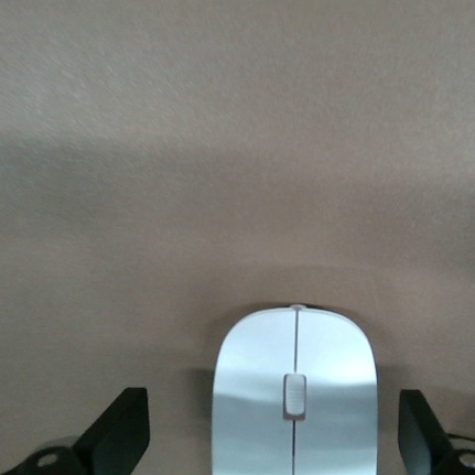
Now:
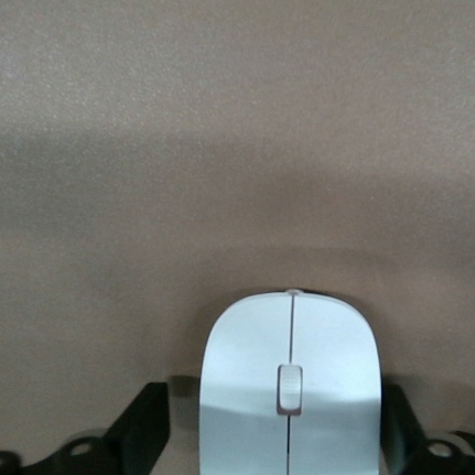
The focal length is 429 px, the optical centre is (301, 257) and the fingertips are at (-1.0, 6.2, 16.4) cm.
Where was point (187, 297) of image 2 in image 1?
[199, 311]
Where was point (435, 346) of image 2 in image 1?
[428, 356]
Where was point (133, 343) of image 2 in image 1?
[149, 354]
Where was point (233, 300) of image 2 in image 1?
[241, 315]
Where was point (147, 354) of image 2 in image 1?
[162, 364]
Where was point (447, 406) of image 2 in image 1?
[439, 411]
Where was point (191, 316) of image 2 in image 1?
[203, 330]
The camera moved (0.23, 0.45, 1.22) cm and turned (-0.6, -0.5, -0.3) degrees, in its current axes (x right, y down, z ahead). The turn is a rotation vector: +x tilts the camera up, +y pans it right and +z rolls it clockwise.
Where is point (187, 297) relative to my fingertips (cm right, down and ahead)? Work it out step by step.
Match in image 1: (199, 311)
Lens distortion: small
Corrected for the turn = (199, 311) rotated by (0.6, 0.5, 0.3) degrees = (203, 306)
Parallax in x = 203 - 187 = 16 px
Pixels from centre = 203 - 301 = -98 px
Depth = (focal length * move right - pixels from centre * move ahead) / parallax = (429 * 0.23 - (-98) * 1.22) / 16 = (98.67 - (-119.56)) / 16 = 218.23 / 16 = 13.6 cm
Right of the camera = (x - centre x) * depth / focal length = (187 - 301) * 13.6 / 429 = -3.6 cm
Down from the camera = (y - centre y) * depth / focal length = (297 - 257) * 13.6 / 429 = 1.3 cm
From the fingertips = (right, down, depth) - fingertips = (-3.6, 1.3, 13.6) - (-1.0, 6.2, 16.4) = (-2.6, -4.9, -2.8) cm
Is that point where the fingertips would close? no
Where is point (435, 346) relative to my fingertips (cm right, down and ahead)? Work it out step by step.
Match in image 1: (428, 356)
Lens distortion: small
Corrected for the turn = (428, 356) rotated by (0.6, 0.5, 0.3) degrees = (431, 352)
Parallax in y = 352 - 346 = 6 px, too small to triangulate
Depth by eye: about 14.4 cm
Right of the camera = (x - centre x) * depth / focal length = (435 - 301) * 14.4 / 429 = 4.5 cm
Down from the camera = (y - centre y) * depth / focal length = (346 - 257) * 14.4 / 429 = 3.0 cm
From the fingertips = (right, down, depth) - fingertips = (4.5, 3.0, 14.4) - (-1.0, 6.2, 16.4) = (5.5, -3.2, -2.0) cm
Is that point where the fingertips would close? no
